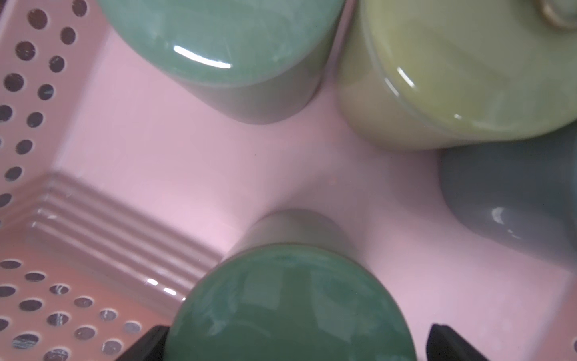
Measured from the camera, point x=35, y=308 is 0.136 meters away.
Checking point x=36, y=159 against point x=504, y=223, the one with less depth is point x=504, y=223.
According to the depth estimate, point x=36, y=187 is 0.167 meters from the camera.
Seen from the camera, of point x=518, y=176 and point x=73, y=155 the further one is point x=73, y=155.
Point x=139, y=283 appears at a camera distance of 0.172 meters.
